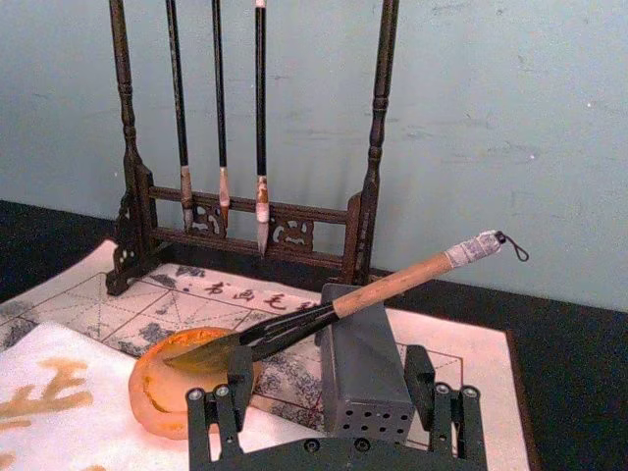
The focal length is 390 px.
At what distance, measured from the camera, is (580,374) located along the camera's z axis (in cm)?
32.0

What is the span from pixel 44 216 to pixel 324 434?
60.1 centimetres

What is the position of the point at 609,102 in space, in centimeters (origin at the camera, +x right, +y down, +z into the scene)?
(27.5, -12.3, 35.4)

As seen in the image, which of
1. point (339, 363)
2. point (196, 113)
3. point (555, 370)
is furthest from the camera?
point (196, 113)

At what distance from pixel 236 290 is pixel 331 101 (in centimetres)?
23.8

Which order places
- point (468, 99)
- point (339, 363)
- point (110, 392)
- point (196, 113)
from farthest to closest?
point (196, 113), point (468, 99), point (110, 392), point (339, 363)

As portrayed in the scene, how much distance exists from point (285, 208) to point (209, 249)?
0.18 meters

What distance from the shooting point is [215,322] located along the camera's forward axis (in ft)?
1.22

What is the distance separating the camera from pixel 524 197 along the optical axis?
16.06 inches

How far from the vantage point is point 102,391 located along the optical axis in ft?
0.94

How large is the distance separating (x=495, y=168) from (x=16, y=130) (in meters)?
0.72

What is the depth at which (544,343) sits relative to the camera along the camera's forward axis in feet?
1.17

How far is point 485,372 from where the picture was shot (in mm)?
316

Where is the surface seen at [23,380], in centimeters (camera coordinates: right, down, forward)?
(-22.1, 11.1, 29.3)

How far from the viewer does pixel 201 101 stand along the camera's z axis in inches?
19.53

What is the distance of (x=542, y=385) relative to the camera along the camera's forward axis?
1.006 ft

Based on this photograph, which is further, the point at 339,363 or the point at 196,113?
the point at 196,113

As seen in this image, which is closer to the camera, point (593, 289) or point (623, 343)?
point (623, 343)

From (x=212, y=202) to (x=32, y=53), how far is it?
421mm

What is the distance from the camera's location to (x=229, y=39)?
454 mm

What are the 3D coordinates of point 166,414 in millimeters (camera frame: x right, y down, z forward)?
(-96, 119, 254)

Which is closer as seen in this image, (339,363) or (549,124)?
(339,363)

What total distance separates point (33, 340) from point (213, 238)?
0.588 ft
